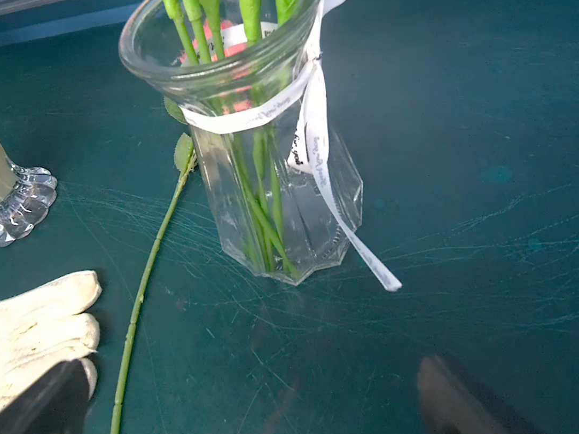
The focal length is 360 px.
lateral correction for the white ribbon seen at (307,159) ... Right.
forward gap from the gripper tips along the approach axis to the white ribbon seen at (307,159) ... 10.4 centimeters.
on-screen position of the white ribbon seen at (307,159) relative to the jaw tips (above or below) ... Above.
